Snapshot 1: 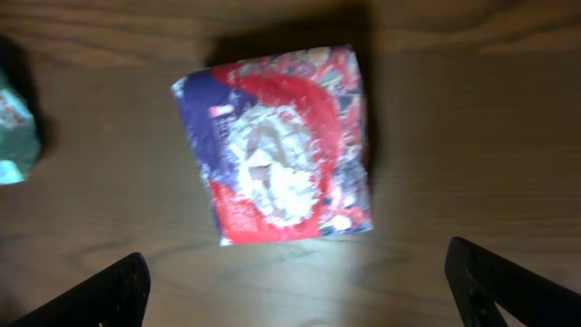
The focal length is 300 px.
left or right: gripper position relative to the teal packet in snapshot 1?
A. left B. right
B.
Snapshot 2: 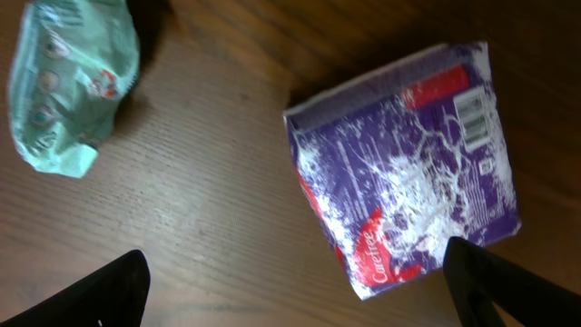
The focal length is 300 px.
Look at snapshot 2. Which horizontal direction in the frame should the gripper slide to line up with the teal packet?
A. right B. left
B.
